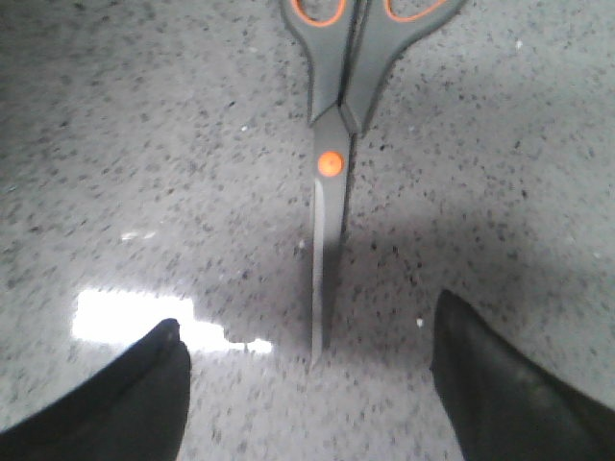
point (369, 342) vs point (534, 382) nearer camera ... Point (534, 382).
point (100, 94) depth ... 19.9 centimetres.
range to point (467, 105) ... 20.1 centimetres.
